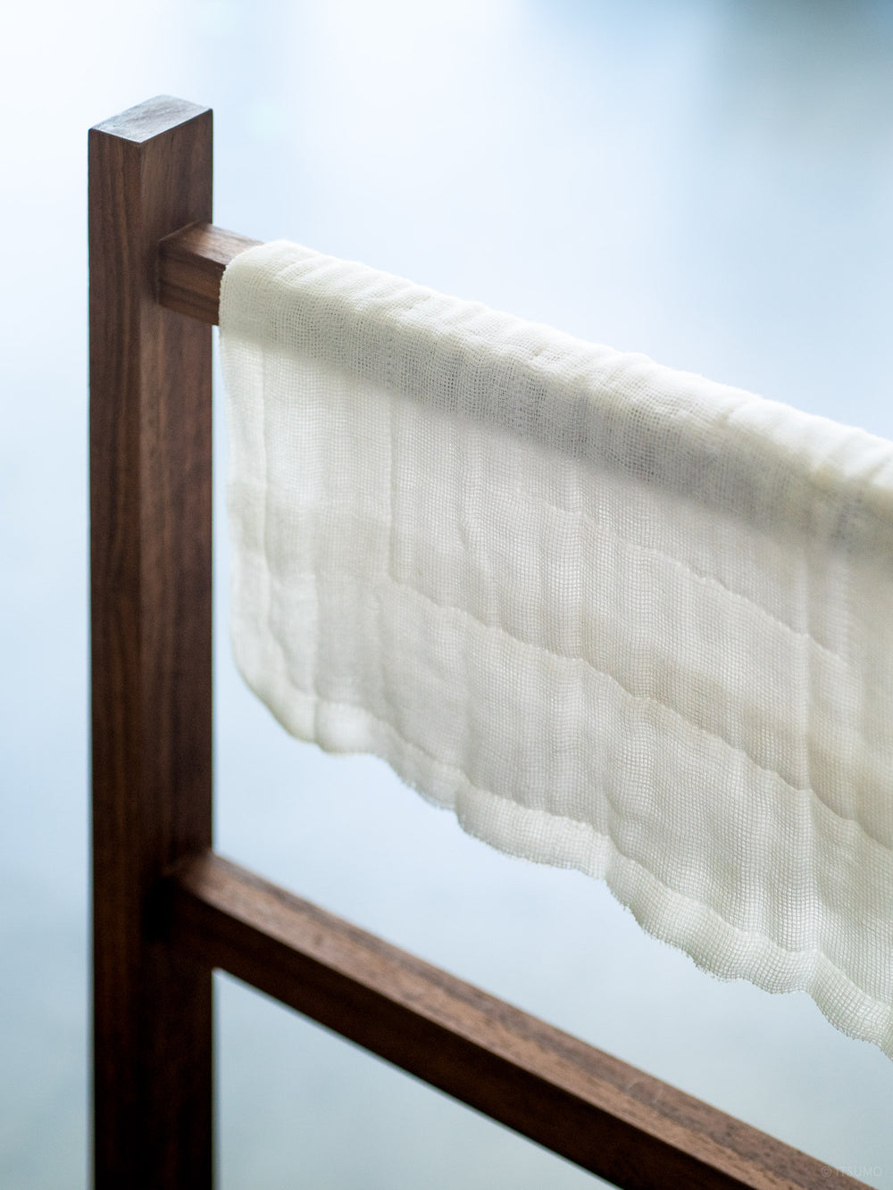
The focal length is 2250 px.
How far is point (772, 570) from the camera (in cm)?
47.6
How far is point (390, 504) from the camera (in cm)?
52.9
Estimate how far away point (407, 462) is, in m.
0.52
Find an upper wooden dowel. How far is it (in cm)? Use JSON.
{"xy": [196, 268], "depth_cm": 53.3}
